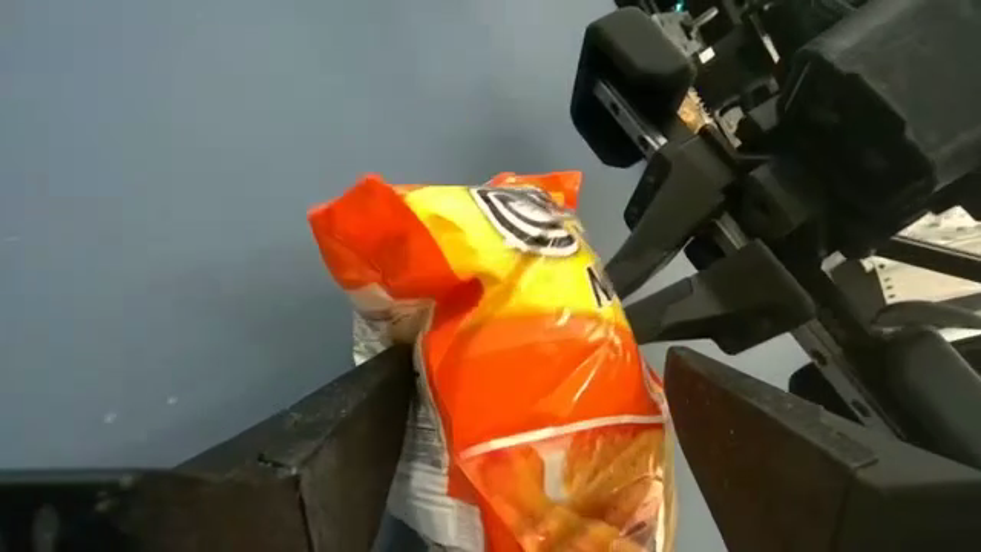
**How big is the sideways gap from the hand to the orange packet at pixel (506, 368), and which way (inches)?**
Probably 0.3 inches left.

